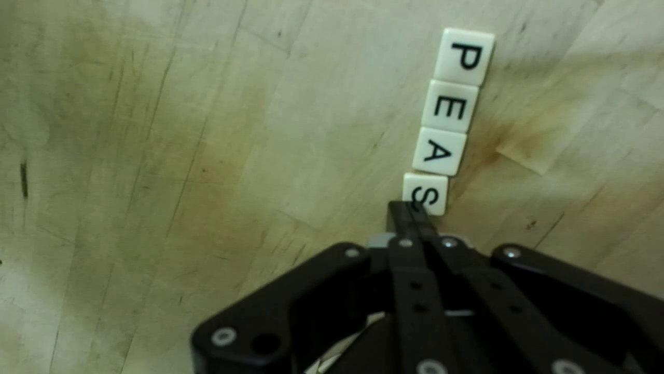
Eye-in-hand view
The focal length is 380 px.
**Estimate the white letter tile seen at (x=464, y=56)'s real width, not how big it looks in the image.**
I'd put it at 19 mm.

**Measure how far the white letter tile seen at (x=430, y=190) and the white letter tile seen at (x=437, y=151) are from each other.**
It comes to 19 mm.

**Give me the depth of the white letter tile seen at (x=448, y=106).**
152 mm from the camera.

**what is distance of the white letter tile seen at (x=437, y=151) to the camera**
Roughly 159 mm from the viewpoint.

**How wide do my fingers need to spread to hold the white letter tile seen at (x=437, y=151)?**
I'd say 19 mm.

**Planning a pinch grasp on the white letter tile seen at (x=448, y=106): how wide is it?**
About 19 mm across.

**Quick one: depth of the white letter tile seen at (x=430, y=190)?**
Somewhere near 168 mm.

